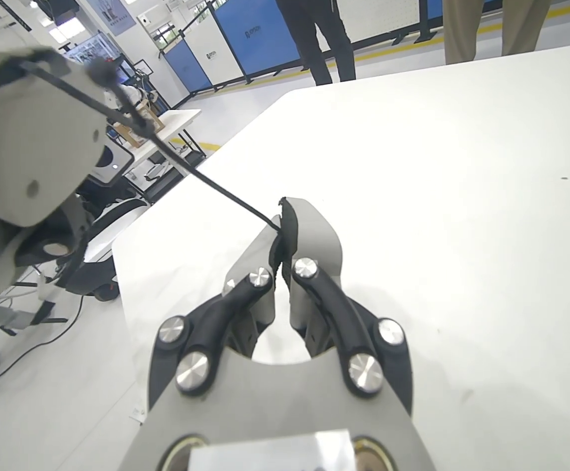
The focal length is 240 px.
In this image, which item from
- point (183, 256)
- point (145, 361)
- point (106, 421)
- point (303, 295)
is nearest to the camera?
point (303, 295)

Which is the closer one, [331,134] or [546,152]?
[546,152]

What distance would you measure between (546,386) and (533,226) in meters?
0.107

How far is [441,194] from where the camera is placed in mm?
209

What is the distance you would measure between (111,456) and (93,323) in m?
0.862

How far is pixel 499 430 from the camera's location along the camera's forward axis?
0.394ft

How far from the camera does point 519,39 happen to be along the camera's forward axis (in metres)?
0.897

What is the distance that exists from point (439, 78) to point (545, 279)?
323mm

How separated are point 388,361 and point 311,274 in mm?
36

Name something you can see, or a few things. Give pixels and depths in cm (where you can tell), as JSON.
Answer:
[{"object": "table", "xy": [438, 141], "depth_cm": 24.7}, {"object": "zip tie", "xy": [203, 181]}]

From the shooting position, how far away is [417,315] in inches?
6.45

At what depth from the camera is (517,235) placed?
163 mm

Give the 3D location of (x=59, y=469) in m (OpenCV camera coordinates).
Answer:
(-0.978, 1.010, 1.045)

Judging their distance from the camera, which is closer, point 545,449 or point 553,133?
point 545,449

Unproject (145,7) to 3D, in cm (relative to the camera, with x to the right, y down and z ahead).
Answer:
(-242.2, -398.4, 356.9)

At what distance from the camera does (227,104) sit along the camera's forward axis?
3.137 metres

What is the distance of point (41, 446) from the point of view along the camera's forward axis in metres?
1.165

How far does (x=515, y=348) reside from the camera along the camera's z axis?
0.438 feet
